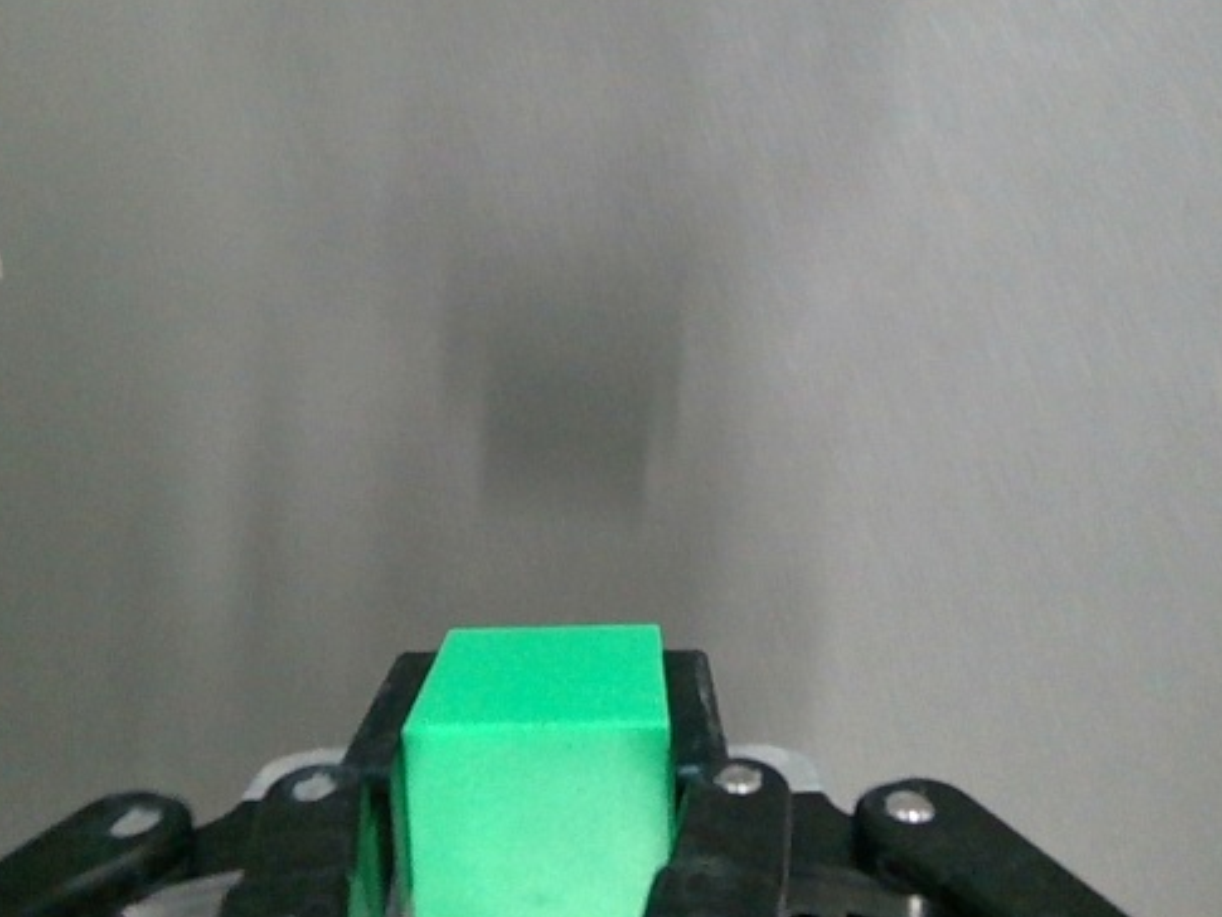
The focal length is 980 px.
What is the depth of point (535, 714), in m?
0.12
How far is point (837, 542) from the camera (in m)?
0.21
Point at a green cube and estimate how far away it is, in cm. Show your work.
Pixel: (537, 729)
Edge pixels: (407, 803), (671, 795)
Apparent span = √((671 − 407)² + (803 − 795)²) = 264 px
True span ≈ 3.3 cm
Distance from the camera = focal length × true span ÷ apparent span = 980 × 3.3 ÷ 264 = 12.2 cm
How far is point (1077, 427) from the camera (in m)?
0.20
